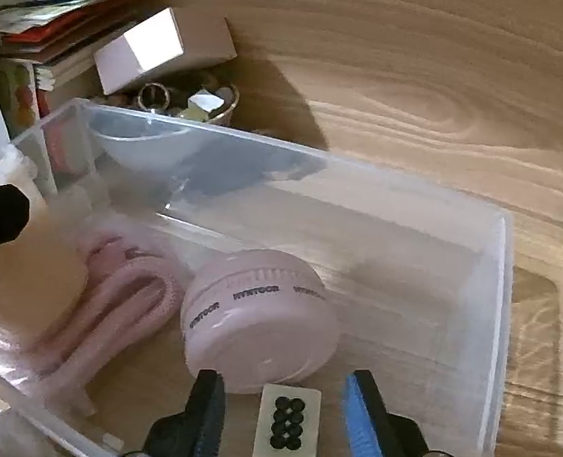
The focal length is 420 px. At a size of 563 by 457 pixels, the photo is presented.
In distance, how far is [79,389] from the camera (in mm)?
155

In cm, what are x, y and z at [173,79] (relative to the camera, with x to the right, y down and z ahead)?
(-7.2, -10.3, 26.8)

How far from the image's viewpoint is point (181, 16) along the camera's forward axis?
0.773 ft

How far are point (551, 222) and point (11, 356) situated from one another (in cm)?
35.8

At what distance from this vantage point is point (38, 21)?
0.20 meters

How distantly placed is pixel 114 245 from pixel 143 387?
2.91 inches

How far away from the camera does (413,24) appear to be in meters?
0.24

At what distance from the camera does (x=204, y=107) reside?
0.862 feet

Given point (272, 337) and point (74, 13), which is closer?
point (272, 337)

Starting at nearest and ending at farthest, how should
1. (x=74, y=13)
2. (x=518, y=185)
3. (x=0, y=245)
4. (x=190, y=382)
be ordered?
(x=0, y=245) → (x=190, y=382) → (x=74, y=13) → (x=518, y=185)

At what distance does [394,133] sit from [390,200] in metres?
0.12

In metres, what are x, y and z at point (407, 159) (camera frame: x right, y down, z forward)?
(0.094, -0.053, 0.304)

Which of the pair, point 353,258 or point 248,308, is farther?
point 353,258

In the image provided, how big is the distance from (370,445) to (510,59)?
0.25 metres

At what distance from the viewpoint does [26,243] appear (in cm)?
14.2

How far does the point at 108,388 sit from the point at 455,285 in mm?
182

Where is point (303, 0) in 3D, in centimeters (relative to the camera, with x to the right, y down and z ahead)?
(1.5, -15.7, 25.8)

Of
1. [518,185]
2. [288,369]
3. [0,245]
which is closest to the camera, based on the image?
[0,245]

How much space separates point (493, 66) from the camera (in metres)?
0.24

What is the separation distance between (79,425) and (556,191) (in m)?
0.34

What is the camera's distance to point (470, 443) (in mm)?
100

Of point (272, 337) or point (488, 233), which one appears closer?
point (272, 337)

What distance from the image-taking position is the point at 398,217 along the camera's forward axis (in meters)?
0.19
